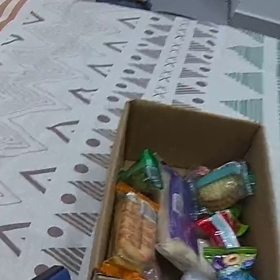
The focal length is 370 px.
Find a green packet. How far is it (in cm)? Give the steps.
Position in the image: (143, 170)
Edge pixels: (135, 189), (155, 152)
Apparent span = √((155 − 135)² + (189 − 152)²) = 42 px
True span ≈ 4.3 cm
Distance = focal length × true span ÷ apparent span = 370 × 4.3 ÷ 42 = 37.9 cm
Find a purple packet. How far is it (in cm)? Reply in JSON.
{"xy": [179, 207], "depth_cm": 36.0}
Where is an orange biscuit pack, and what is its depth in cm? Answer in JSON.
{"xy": [133, 232], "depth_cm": 31.0}
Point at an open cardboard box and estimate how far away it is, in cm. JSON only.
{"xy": [271, 197], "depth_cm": 34.8}
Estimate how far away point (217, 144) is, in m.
0.43
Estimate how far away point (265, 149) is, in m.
0.38
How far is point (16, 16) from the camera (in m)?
0.64
